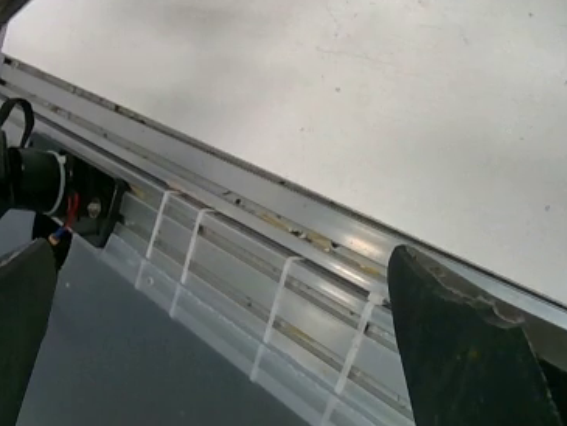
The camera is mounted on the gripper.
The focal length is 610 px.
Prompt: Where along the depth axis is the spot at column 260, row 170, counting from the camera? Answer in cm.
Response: about 45.5 cm

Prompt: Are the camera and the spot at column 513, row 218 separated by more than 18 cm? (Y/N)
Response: Y

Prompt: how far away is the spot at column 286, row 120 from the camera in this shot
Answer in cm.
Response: about 43.3 cm

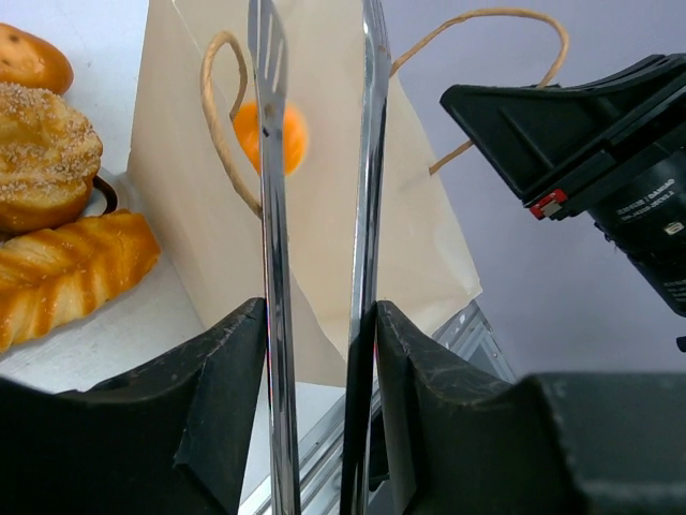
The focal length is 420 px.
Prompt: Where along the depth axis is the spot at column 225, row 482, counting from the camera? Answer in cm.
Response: about 10.0 cm

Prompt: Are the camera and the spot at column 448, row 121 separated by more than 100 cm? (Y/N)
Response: N

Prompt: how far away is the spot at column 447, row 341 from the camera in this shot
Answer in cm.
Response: about 73.2 cm

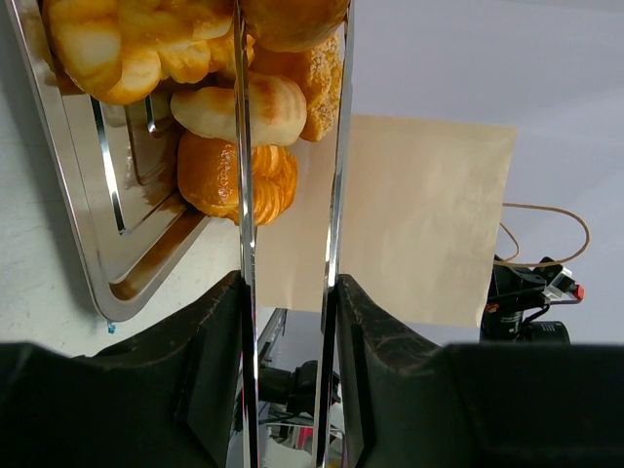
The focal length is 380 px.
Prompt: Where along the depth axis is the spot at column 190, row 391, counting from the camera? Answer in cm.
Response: about 7.4 cm

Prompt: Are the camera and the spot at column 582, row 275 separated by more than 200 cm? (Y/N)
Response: N

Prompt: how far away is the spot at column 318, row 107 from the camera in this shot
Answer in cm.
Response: about 36.2 cm

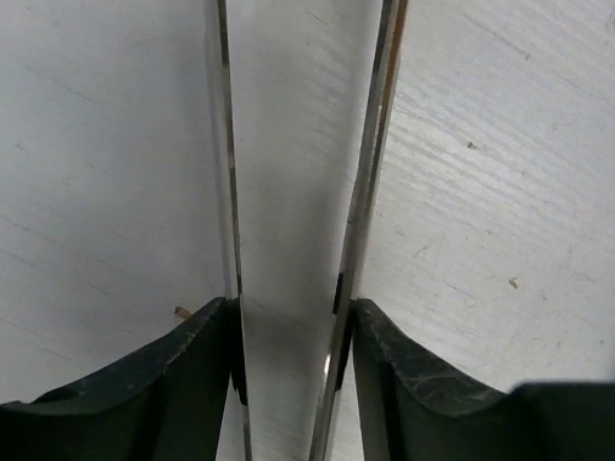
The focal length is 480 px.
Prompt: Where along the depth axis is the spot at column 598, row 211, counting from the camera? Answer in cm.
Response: about 15.0 cm

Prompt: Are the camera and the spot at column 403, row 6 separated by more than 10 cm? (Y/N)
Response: Y

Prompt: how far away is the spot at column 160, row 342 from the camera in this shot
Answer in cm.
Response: about 10.5 cm

